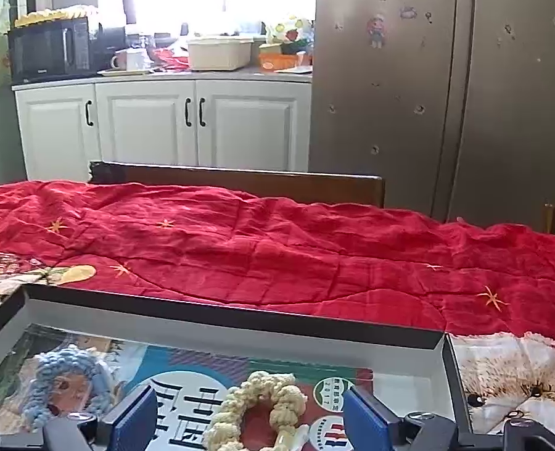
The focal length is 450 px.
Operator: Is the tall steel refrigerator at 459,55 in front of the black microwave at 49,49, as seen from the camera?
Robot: yes
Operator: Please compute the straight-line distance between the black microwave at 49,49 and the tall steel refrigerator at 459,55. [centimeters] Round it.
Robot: approx. 163 centimeters
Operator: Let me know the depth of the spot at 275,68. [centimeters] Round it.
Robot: approx. 178 centimeters
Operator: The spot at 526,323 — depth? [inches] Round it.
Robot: approx. 14 inches
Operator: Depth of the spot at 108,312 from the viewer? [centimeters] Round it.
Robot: approx. 32 centimeters
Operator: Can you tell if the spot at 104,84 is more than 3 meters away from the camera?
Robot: no
